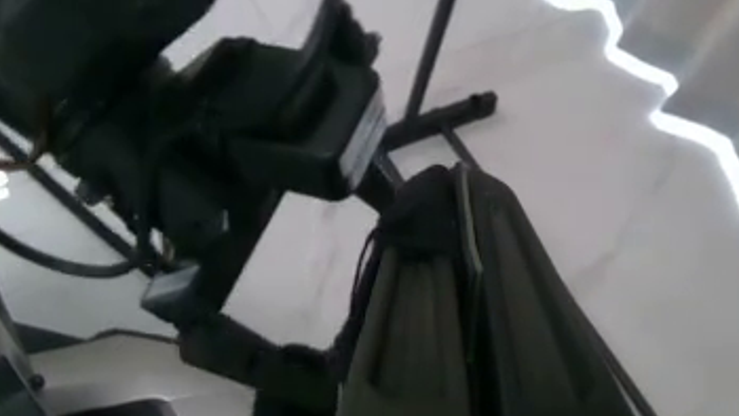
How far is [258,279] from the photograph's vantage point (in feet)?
3.49

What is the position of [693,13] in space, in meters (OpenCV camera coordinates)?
(0.693, -0.416, 1.418)

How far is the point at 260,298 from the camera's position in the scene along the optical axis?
1048mm

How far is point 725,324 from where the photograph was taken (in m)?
1.14

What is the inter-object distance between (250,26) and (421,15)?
35.3cm

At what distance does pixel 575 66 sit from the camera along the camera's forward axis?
1409 mm

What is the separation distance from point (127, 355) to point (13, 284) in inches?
14.67

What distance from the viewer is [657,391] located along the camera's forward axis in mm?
1063

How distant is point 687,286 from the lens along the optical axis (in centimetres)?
117.4

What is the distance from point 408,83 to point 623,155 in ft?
1.45

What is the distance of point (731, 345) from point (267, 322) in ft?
2.55

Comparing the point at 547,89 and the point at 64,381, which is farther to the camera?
the point at 547,89

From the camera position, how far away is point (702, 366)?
43.19 inches

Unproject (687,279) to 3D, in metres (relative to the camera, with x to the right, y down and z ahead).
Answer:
(0.564, 0.126, 1.181)

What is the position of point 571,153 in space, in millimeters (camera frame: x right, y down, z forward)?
(387, -106, 1289)

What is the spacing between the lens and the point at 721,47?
1387mm

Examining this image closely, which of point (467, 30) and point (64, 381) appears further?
point (467, 30)

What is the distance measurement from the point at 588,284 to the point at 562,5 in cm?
68.0

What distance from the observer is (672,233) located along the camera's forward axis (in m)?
1.23

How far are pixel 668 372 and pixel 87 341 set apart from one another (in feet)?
2.84
